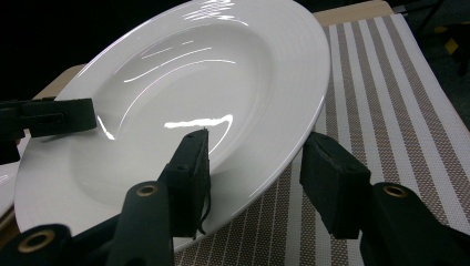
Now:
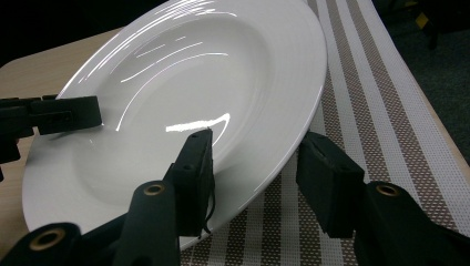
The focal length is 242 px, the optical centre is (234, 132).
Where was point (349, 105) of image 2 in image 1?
[401, 137]
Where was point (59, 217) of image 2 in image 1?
hidden
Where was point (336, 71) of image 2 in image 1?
[387, 105]
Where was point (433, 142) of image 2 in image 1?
out of view
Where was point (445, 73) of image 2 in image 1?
out of view
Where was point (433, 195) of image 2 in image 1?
out of view
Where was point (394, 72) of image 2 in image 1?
[441, 111]
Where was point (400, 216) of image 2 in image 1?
on the gripper
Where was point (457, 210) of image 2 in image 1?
out of view
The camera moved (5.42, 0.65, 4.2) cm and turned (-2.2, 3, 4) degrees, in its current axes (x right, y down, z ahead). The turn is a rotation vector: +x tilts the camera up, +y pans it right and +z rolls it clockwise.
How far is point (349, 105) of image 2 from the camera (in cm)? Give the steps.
Same point in image 1: (401, 137)
Lens distortion: small
Without the rotation = (401, 137) rotated by (2.2, -3, -4) degrees = (383, 117)
Disparity in x = 383 − 349 = 34 px
Pixels from centre = 383 − 234 = 149 px
Depth = (focal length × move right − pixels from centre × move ahead) / disparity = (242 × 5.42 − 149 × 4.2) / 34 = (1311.64 − 625.8) / 34 = 685.84 / 34 = 20.2 cm
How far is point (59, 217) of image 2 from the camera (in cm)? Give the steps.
Same point in image 1: hidden, so can't triangulate
Depth ≈ 11.5 cm
